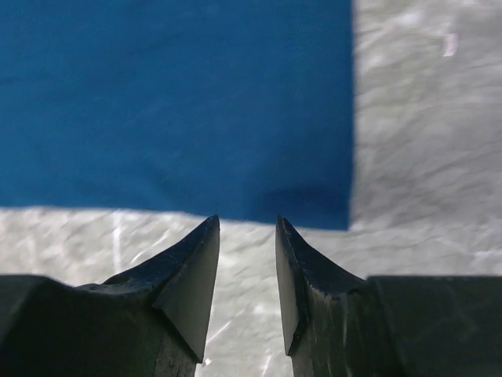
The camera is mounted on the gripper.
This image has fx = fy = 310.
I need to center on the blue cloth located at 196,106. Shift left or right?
left
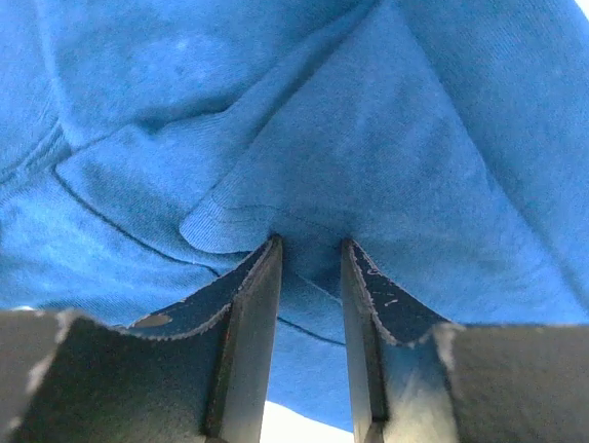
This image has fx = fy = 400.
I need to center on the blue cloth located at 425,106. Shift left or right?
right
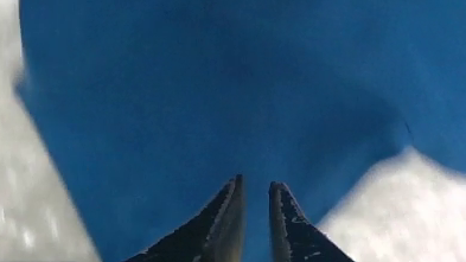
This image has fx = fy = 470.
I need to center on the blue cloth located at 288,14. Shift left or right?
right
